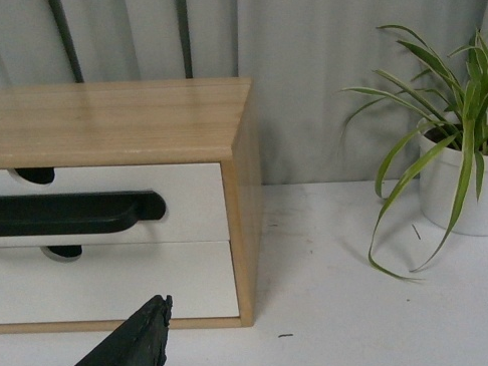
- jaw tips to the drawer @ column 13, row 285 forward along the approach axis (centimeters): 23.2
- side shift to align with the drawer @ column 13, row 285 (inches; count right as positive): -11.1
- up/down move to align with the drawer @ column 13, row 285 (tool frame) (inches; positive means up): -7.9
